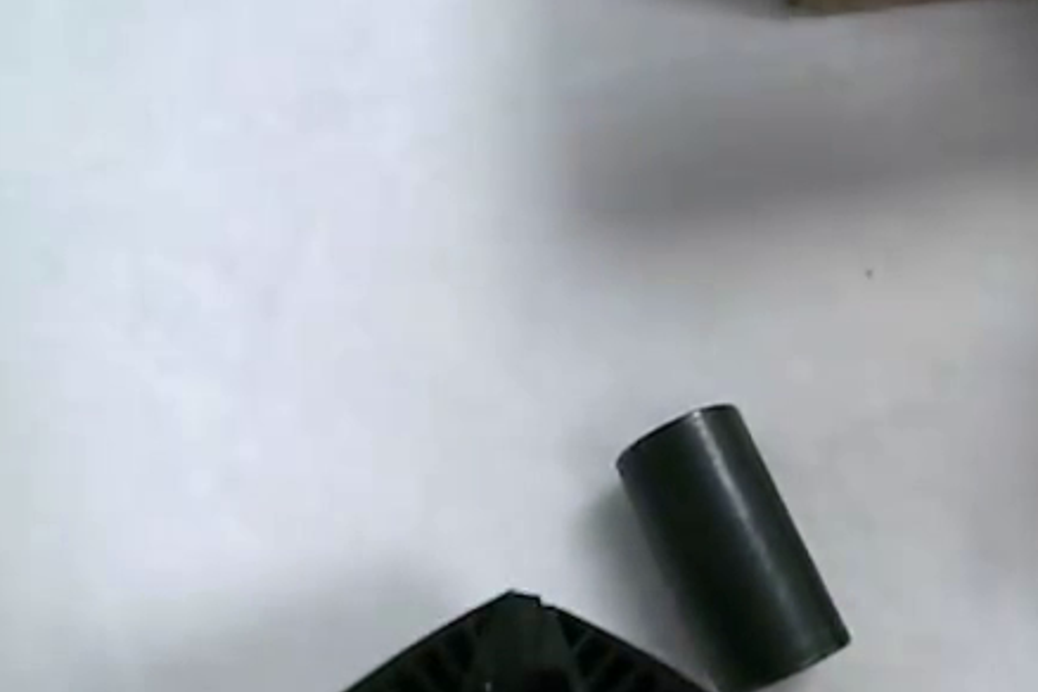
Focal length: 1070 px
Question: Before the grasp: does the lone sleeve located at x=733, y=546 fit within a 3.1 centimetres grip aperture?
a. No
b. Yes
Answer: b

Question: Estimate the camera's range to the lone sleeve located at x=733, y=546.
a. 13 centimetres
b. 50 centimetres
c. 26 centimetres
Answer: a

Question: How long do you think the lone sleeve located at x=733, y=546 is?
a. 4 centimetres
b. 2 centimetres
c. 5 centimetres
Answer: a

